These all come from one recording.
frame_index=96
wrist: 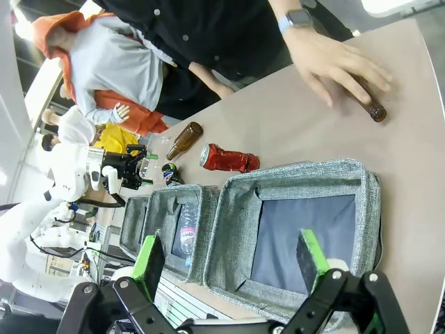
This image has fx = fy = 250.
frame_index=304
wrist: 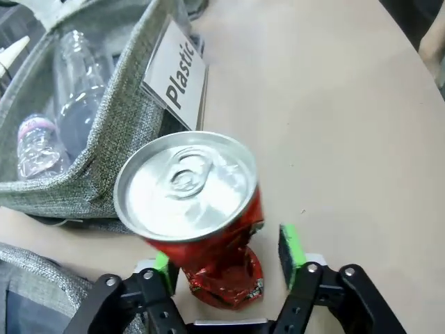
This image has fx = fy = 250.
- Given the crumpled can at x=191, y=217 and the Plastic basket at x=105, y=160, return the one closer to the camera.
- The crumpled can
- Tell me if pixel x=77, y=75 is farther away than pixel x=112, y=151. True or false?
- True
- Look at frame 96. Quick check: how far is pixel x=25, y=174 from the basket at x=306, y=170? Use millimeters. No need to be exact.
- 5677 mm
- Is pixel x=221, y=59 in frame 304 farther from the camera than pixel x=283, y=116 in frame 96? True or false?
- False
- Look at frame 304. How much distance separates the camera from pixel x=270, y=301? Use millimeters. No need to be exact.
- 167 mm
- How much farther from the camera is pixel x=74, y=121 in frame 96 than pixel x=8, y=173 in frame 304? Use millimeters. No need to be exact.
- 1923 mm
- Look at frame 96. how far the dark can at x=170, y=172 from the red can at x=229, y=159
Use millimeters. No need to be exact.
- 378 mm
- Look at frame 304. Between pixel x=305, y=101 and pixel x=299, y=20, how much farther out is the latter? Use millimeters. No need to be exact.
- 79 mm
